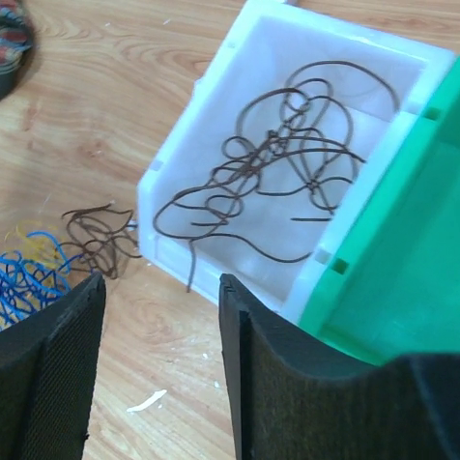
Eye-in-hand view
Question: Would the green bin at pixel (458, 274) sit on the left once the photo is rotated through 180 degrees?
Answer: Yes.

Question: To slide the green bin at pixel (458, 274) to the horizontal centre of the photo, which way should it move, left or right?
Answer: Left.

